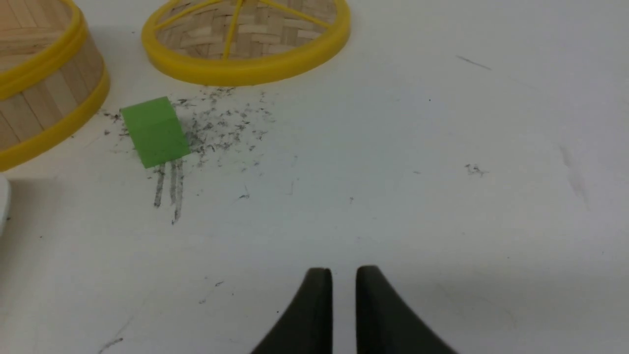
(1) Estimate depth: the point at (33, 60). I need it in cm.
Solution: Around 29.8 cm.
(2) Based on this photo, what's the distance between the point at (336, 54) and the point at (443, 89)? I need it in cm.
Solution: About 10.4 cm.
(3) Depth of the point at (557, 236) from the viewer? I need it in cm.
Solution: 24.2 cm.
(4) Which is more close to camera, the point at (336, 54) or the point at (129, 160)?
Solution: Should be the point at (129, 160).
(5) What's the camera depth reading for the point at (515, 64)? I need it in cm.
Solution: Roughly 36.4 cm.
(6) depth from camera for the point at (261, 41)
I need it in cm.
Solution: It's 38.2 cm away.
